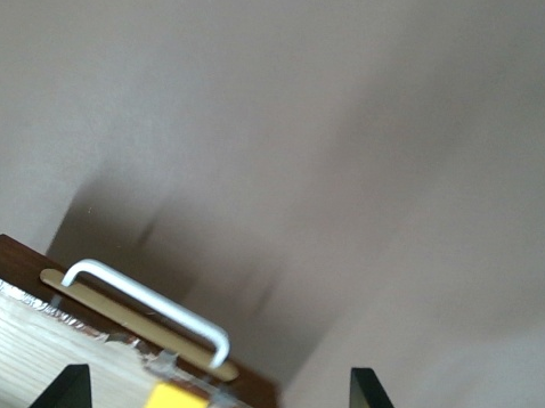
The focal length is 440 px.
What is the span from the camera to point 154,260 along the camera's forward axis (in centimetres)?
54.3

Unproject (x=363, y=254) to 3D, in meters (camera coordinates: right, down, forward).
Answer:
(0.112, 0.063, 0.550)

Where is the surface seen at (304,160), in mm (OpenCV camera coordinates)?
(37, -51, 520)

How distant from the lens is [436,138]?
1.706 feet

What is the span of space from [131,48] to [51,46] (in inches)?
3.51

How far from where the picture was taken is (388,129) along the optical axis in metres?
0.515

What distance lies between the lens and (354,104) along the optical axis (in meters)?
0.508

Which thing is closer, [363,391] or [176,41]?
[363,391]

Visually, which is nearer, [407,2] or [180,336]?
[180,336]

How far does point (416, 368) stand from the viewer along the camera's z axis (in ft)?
1.935

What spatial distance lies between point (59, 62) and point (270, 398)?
1.407ft

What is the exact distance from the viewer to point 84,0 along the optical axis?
1.552ft

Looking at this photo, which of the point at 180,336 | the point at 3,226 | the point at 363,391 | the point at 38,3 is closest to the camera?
the point at 363,391

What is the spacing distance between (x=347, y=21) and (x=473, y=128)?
190 millimetres

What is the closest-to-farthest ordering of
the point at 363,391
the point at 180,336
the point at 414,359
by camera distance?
the point at 363,391
the point at 180,336
the point at 414,359

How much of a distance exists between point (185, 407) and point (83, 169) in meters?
0.294

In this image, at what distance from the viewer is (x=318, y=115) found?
0.509 meters

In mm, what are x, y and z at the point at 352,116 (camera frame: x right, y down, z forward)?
(91, -99, 511)

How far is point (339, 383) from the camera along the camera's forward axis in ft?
1.940

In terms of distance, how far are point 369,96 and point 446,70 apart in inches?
3.48

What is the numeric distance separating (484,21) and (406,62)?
0.300 feet

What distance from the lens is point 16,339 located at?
0.432 meters

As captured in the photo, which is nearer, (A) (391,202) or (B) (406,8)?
(B) (406,8)
